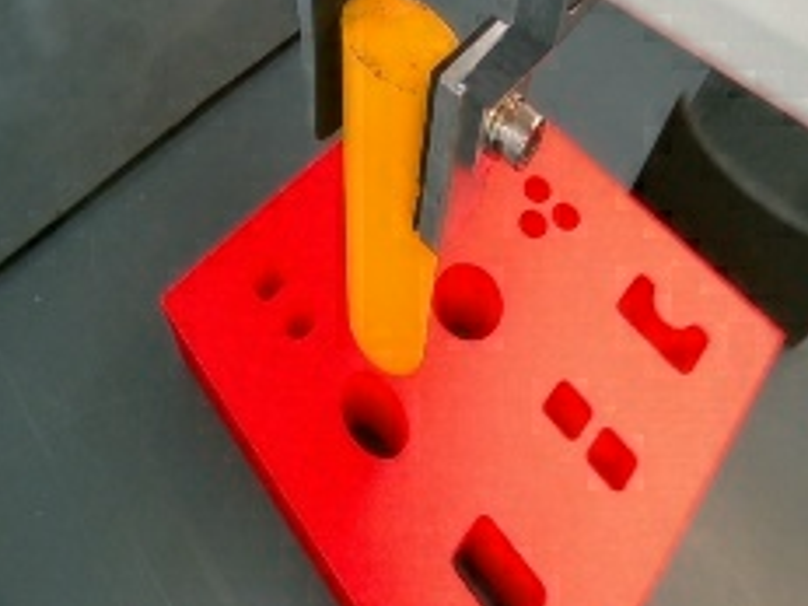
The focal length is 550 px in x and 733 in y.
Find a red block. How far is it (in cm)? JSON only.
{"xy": [494, 520], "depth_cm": 23.7}
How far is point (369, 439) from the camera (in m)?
0.294
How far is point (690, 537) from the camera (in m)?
0.282
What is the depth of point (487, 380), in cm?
26.4
